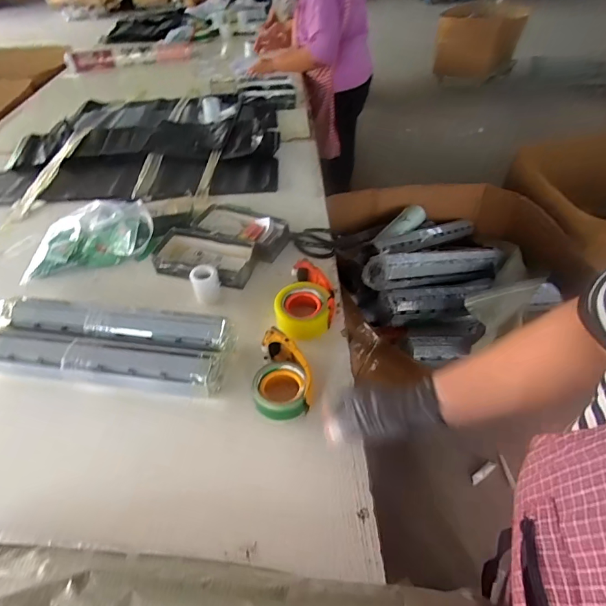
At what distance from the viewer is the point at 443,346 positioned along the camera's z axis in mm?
1088

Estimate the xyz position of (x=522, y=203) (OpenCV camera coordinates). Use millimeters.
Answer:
(856, -388, 1571)

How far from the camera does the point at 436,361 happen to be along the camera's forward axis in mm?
1081

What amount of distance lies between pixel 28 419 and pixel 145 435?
20.3cm

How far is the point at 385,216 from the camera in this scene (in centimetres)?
180.3

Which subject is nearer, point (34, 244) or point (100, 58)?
point (34, 244)

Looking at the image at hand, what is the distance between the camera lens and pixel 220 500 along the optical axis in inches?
22.57

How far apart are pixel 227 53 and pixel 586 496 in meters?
2.827

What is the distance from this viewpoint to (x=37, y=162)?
4.376ft

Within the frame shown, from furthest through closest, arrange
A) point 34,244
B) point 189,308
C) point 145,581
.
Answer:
point 34,244, point 189,308, point 145,581

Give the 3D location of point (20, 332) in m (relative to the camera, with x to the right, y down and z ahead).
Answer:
(-0.503, 0.052, 0.715)

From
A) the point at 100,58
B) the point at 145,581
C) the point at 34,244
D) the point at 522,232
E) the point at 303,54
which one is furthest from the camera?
the point at 100,58

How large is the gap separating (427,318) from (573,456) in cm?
93.4

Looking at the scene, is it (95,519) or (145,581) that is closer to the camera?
(145,581)

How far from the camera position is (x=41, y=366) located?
682 millimetres

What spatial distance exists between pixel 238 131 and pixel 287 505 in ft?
4.140

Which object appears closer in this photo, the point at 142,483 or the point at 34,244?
the point at 142,483

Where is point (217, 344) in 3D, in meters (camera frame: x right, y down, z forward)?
(-0.147, 0.071, 0.687)

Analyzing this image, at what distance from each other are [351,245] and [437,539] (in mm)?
1090

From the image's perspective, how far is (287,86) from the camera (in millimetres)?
1739

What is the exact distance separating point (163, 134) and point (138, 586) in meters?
1.288

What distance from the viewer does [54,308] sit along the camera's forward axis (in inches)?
29.64

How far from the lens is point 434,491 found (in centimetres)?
144.7
